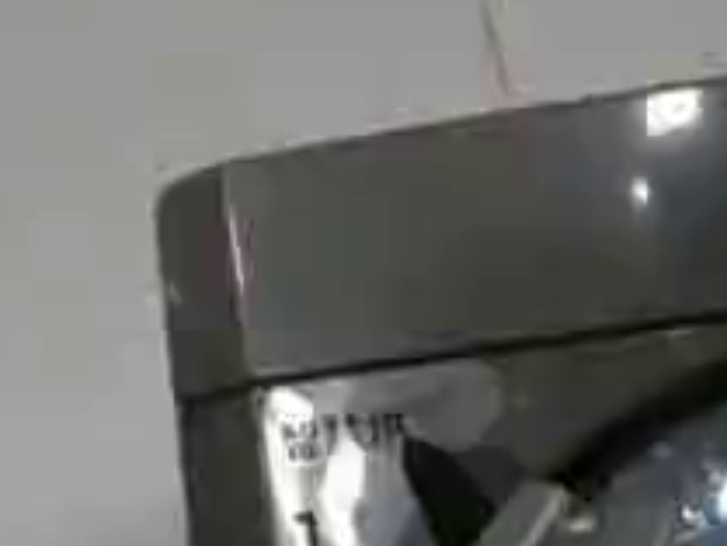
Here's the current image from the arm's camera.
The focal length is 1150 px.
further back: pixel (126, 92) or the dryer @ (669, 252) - pixel (126, 92)
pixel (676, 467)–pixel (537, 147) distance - 18.9 centimeters
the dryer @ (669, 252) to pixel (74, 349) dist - 103.5 centimeters
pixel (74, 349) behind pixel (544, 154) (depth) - 84.6 centimeters
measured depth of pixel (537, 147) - 67.9 centimeters
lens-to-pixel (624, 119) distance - 68.2 centimeters
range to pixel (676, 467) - 60.8 centimeters
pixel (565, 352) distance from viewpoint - 64.1 centimeters
